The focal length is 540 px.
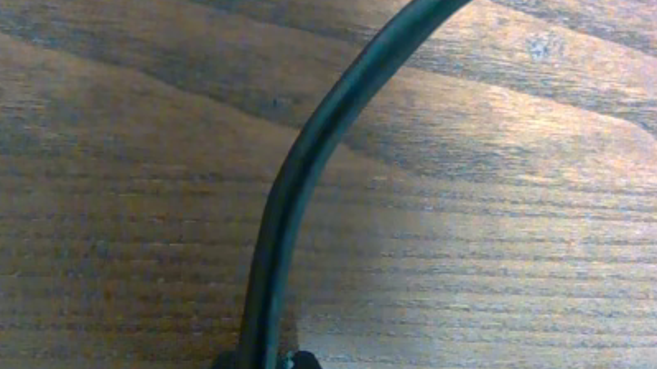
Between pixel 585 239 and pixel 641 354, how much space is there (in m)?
0.030

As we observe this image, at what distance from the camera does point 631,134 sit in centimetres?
12.2

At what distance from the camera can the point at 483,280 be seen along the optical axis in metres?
0.112

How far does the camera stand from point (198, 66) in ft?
0.305

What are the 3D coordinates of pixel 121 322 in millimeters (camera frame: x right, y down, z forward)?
(-37, 24, 90)

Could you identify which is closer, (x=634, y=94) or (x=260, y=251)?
(x=260, y=251)

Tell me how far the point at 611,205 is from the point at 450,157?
0.040m

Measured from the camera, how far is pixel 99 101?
0.088 metres

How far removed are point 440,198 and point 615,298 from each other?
0.048 m

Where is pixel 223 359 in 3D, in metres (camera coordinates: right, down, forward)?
(-0.018, 0.029, 0.087)

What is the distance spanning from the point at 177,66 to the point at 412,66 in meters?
0.045

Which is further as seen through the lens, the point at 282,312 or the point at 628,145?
the point at 628,145

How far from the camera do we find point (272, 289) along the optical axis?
3.79 inches

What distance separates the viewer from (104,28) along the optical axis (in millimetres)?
88

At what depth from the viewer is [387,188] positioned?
105 millimetres

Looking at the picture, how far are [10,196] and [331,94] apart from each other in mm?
59

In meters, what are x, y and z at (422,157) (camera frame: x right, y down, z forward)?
(0.018, -0.005, 0.107)

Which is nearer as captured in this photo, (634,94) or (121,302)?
(121,302)

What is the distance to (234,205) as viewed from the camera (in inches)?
3.77

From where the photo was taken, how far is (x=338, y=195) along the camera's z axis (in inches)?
4.01

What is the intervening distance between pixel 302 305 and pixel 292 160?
1.07 inches
